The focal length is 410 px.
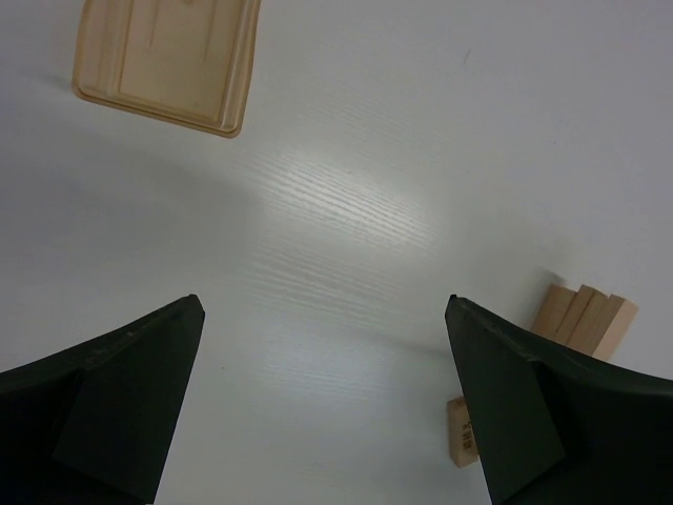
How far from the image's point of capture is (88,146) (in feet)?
0.832

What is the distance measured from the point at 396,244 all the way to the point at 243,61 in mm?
180

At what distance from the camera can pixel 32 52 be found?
0.765 feet

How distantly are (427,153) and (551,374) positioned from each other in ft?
0.924

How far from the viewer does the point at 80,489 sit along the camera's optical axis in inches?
3.15

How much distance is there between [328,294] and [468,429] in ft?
0.706

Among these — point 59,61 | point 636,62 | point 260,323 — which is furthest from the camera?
point 636,62

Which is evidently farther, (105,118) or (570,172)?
(570,172)

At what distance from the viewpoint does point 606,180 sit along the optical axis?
1.359 ft

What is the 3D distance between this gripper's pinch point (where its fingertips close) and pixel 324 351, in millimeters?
210

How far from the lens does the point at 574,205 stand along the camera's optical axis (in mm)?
408

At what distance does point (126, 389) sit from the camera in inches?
3.78

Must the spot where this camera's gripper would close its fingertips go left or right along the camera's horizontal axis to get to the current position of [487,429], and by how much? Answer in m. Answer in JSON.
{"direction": "right", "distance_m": 0.045}

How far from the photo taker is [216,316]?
30.8 cm

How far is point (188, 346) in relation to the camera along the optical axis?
0.135m

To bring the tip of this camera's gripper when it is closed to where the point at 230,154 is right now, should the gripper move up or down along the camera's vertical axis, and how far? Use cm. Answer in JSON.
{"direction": "up", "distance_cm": 8.7}

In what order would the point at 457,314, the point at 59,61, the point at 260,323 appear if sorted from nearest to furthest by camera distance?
the point at 457,314 → the point at 59,61 → the point at 260,323

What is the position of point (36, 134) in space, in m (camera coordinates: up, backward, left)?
(0.071, -0.243, 0.181)

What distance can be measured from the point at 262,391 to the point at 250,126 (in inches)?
8.20

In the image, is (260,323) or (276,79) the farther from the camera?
(260,323)

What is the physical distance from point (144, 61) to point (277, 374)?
0.244 m

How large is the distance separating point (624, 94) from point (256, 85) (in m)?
0.354

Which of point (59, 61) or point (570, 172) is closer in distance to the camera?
point (59, 61)

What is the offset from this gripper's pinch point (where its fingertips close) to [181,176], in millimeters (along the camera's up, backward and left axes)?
(70, -127, 100)

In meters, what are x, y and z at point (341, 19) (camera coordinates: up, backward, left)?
(0.164, -0.287, 0.000)

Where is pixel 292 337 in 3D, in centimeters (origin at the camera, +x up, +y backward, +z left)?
(-6.8, -33.5, 3.9)

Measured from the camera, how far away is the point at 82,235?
0.264 metres
